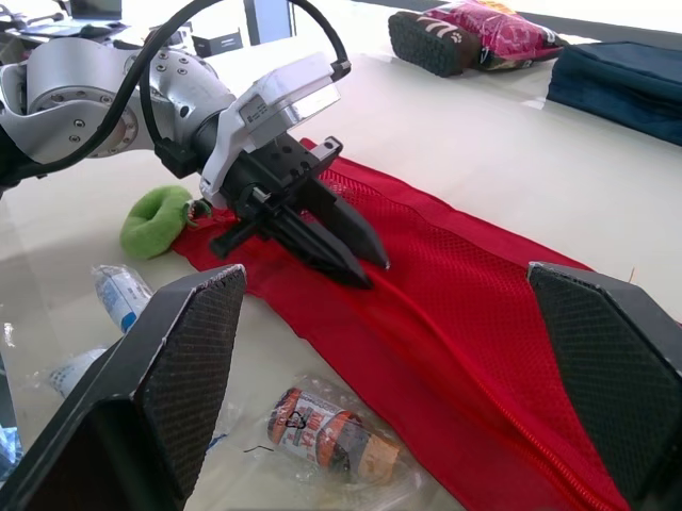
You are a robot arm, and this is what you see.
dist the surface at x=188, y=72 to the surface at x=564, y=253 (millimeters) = 294
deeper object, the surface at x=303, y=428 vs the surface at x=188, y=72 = surface at x=188, y=72
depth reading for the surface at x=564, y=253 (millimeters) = 311
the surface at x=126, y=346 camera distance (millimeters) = 64
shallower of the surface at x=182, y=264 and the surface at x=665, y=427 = surface at x=665, y=427
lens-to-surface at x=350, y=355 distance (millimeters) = 251
